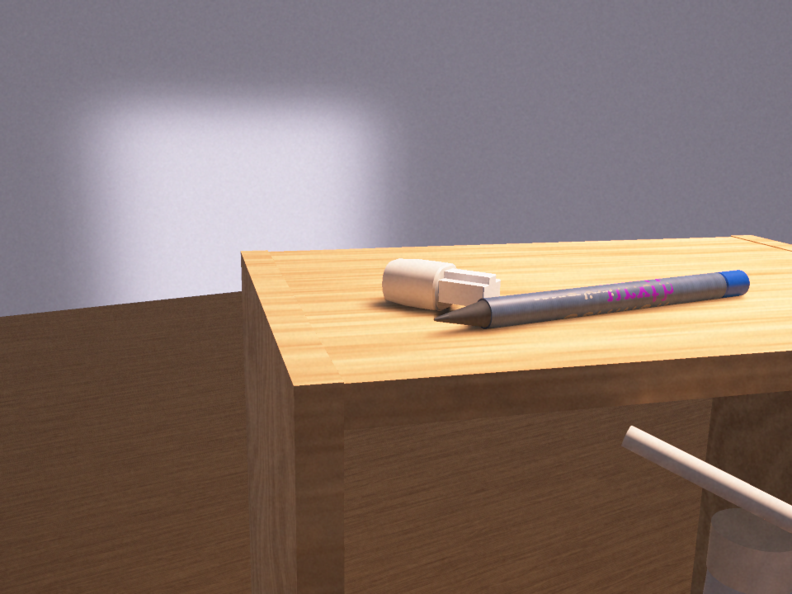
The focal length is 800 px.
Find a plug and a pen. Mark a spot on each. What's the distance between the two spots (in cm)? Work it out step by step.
Plug: pixel (436, 285), depth ≈ 23.7 cm
Pen: pixel (597, 299), depth ≈ 23.6 cm
Offset across the image ≈ 4.8 cm
Depth offset = 23.7 − 23.6 = 0.1 cm
Straight-line distance = √(offset across the image² + depth offset²) = √(4.8² + 0.1²) = 4.8 cm
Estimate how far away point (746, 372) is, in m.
0.21
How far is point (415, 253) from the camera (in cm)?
33.6
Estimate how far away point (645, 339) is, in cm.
21.7
